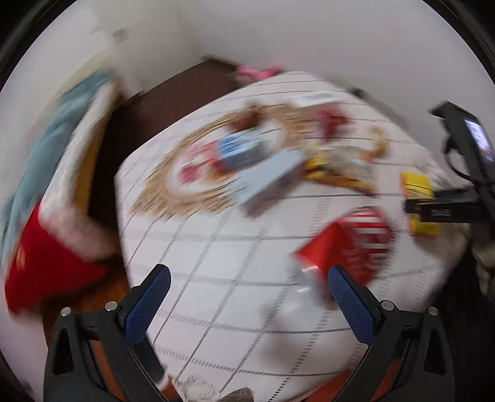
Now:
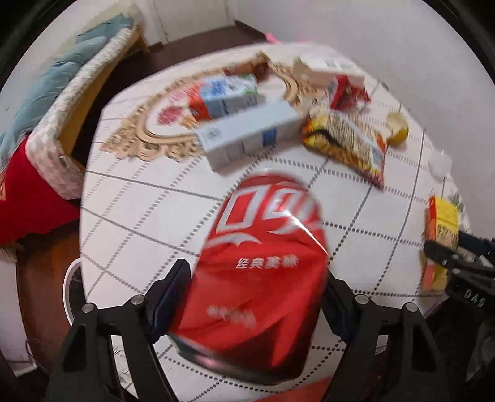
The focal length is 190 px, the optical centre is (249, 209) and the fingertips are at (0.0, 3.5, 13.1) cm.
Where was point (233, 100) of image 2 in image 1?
[246, 154]
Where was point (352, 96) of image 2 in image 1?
[337, 124]
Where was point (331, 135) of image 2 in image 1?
[329, 168]
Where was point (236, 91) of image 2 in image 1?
[248, 146]
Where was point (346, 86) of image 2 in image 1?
[331, 117]
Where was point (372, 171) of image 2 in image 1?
[363, 185]
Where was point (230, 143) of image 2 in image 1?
[258, 193]
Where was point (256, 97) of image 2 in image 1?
[262, 147]
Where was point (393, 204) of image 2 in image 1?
[384, 205]
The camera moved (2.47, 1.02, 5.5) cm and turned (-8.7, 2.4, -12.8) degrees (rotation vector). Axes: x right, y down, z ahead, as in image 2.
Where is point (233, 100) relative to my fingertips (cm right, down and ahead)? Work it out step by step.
Same point in image 1: (246, 154)
Lens distortion: too large to triangulate
Depth by eye ≈ 21.0 cm
Right of the camera ≈ -2.0 cm
Down from the camera ≈ -13.7 cm
From the fingertips = (right, down, depth) − fingertips = (-2.0, -13.7, 21.0) − (0.0, 3.5, 13.1) = (-2.0, -17.2, 7.9) cm
Would closing now pinch that exact spot? no
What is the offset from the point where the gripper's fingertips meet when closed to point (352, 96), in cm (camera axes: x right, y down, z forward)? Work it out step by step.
Same point in image 1: (337, 124)
Lens distortion: too large to triangulate
Depth by eye ≈ 20.6 cm
Right of the camera ≈ 14.8 cm
Down from the camera ≈ -16.3 cm
From the fingertips = (right, down, depth) − fingertips = (14.8, -16.3, 20.6) − (0.0, 3.5, 13.1) = (14.8, -19.8, 7.5) cm
Would closing now pinch that exact spot? no
